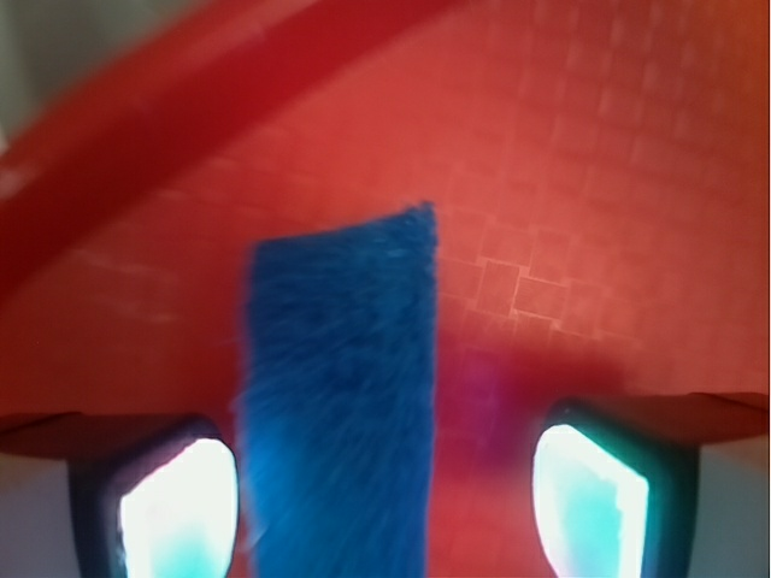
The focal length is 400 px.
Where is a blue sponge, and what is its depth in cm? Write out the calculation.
Location: (335, 418)
Opposite edges: (245, 391), (433, 391)
Size in the image = 433 − 245 = 188 px
Actual size ≈ 4.4 cm
Depth = focal length × actual size ÷ size in the image = 400 × 4.4 ÷ 188 = 9.4 cm
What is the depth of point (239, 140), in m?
0.10
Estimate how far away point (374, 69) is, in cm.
9.7
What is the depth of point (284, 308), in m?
0.09
